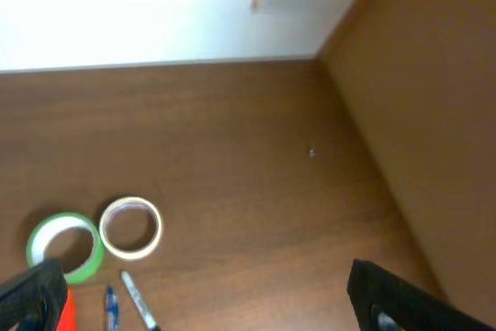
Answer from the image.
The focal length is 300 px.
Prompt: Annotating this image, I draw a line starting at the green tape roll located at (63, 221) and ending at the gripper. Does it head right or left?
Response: right

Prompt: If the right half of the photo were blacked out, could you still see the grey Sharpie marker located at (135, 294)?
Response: yes

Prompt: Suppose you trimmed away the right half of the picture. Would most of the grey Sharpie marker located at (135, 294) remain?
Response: yes

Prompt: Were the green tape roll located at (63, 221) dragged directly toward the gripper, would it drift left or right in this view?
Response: right

